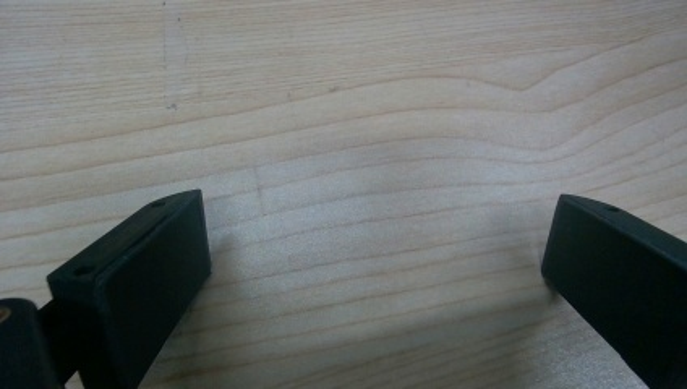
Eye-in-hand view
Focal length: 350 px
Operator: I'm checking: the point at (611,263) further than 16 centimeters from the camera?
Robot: No.
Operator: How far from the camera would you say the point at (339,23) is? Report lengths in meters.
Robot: 0.142
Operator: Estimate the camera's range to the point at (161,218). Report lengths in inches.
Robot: 2.8
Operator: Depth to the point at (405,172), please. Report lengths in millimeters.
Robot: 114
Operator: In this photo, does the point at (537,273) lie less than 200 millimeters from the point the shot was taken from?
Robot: Yes.
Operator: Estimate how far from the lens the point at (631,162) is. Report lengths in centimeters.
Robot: 11.5
